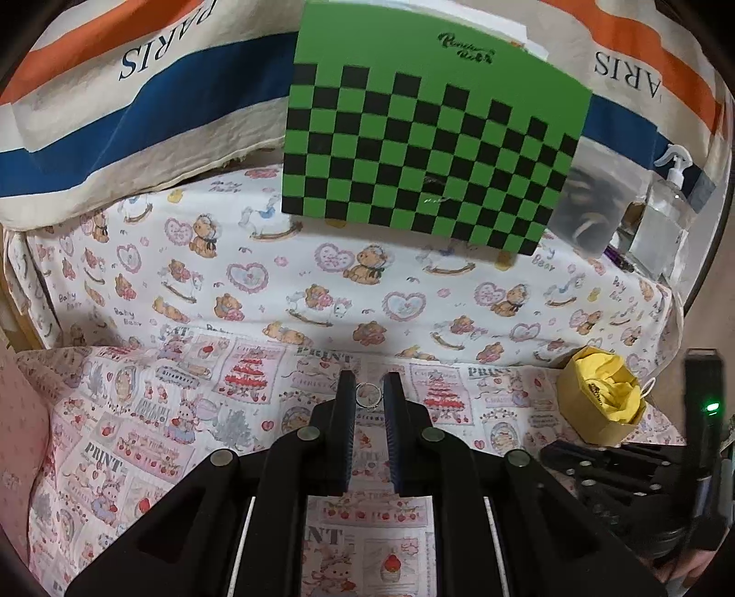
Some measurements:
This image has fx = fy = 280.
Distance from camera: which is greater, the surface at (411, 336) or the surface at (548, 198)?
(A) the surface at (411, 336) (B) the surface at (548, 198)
A
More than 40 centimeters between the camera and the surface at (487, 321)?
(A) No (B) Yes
A
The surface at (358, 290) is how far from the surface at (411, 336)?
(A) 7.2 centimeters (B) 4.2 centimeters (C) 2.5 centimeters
A
